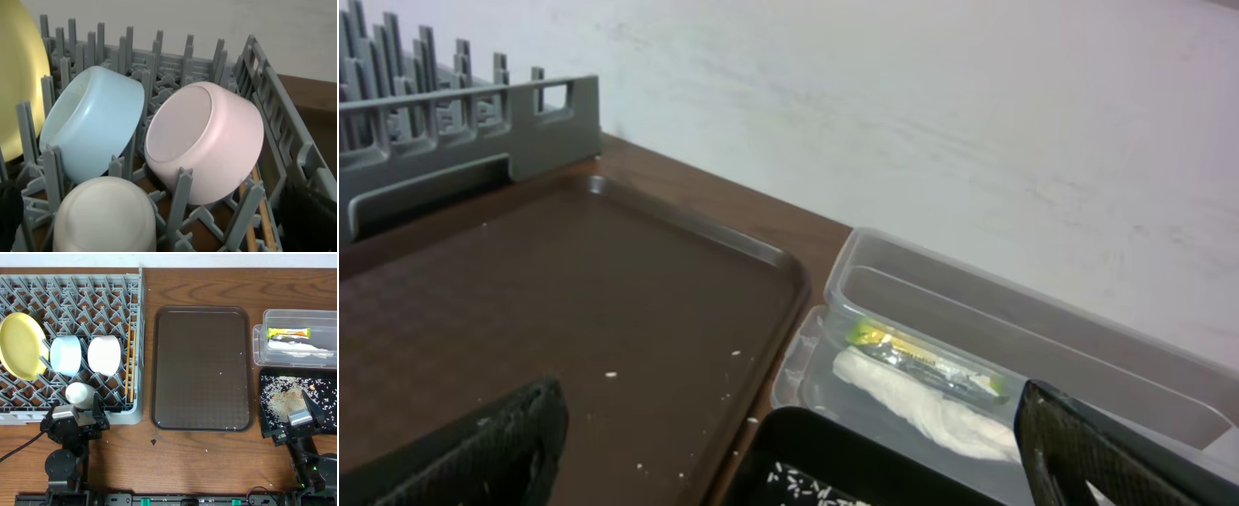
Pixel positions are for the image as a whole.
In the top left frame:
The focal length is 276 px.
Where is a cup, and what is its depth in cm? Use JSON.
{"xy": [105, 216], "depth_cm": 15.3}
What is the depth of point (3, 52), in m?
0.304
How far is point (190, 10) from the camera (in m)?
0.550
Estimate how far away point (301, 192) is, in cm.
8.1
